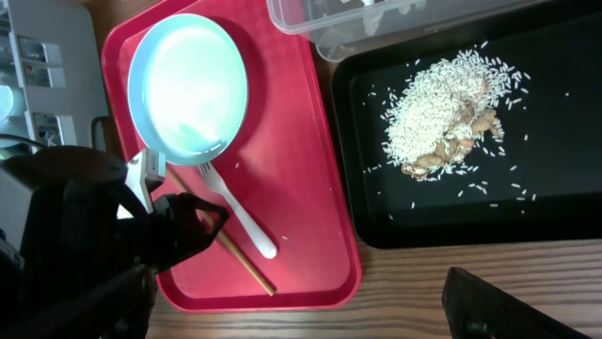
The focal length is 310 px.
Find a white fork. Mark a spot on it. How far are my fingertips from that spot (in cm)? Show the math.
Where the fingertips would meet: at (297, 280), depth: about 9.5 cm
White fork: at (213, 180), depth: about 39.1 cm
Ahead = object depth - fingertip depth = 39.1 - 9.5 = 29.6 cm
Right of the fingertips: about -10.7 cm
Down from the fingertips: about -2.0 cm
Straight-line distance = sqrt(ahead^2 + right^2 + down^2) = sqrt(29.6^2 + (-10.7)^2 + (-2.0)^2) = 31.5 cm
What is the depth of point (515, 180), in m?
0.280
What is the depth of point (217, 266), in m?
0.414
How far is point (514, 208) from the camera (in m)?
0.283
